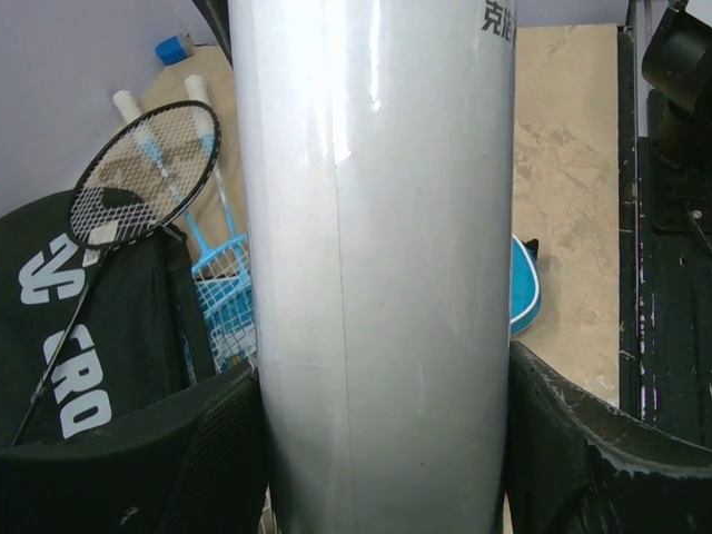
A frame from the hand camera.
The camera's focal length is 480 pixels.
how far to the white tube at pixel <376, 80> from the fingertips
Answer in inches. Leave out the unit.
3.5
